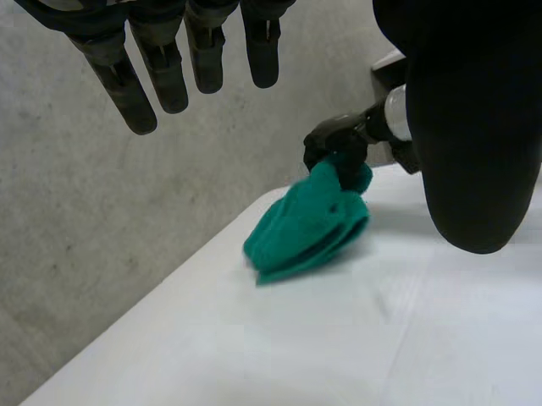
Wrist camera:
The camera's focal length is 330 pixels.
<question>Depth comparison between the grey concrete wall located at (102,238) and the cloth located at (309,223): which is farther? Answer in a sentence.</question>
<answer>I think the grey concrete wall.</answer>
<question>In this picture, how far from the camera is the spot at (88,150) (millimetres)? Tell me briefly.</question>
<answer>642 mm, roughly.</answer>
<question>Depth of the spot at (196,261) from the viewer (millimetres)? Tell me briefly.</question>
<answer>About 734 mm.</answer>
<question>How far does the spot at (445,322) lie from the point of view of this shot (millimetres)? Tell me briefly.</question>
<answer>311 mm, roughly.</answer>
<question>distance the cloth located at (309,223) and the grey concrete wall located at (102,238)
[millimetres] Answer in a sentence.</question>
<answer>The distance is about 416 mm.</answer>
<question>Which one is more in the foreground, the spot at (348,364) or the spot at (59,271)? Answer in a sentence.</question>
<answer>The spot at (348,364) is closest.</answer>
<question>What's the depth to the spot at (260,265) (millimetres)? Tell me briefly.</question>
<answer>Close to 523 mm.</answer>
